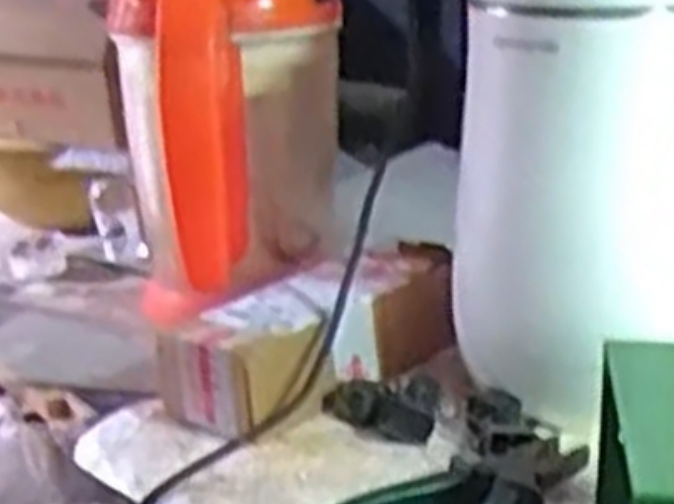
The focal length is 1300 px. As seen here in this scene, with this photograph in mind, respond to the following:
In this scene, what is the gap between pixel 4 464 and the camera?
82.3cm

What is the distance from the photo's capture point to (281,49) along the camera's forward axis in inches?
35.91

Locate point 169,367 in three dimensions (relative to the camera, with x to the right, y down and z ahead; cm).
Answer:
(-10.0, 6.9, 77.3)

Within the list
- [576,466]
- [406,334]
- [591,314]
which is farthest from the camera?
[406,334]

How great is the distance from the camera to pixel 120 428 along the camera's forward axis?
2.528 ft

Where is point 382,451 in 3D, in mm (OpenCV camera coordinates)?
(26, 113, 737)

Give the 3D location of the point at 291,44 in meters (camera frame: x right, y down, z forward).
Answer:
(-0.032, -0.146, 0.922)

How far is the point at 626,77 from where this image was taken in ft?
2.383

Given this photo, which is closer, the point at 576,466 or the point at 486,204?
the point at 576,466

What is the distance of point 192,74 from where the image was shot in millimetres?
828

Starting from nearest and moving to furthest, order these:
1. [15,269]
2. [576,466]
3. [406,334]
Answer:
[576,466] < [406,334] < [15,269]

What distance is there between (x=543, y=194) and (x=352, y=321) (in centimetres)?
14.0

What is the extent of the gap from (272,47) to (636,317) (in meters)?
0.316

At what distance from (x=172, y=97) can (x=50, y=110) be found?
317mm

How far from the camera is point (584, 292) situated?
0.766 m

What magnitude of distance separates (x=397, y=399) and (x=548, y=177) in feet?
0.507

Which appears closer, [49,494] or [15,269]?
[49,494]

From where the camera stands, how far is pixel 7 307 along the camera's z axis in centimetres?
101.6

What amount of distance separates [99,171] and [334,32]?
27.5 centimetres

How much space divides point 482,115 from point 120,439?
0.932ft

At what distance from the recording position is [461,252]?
79.5 cm

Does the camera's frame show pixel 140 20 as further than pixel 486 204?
Yes

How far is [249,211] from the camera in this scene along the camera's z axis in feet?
3.018
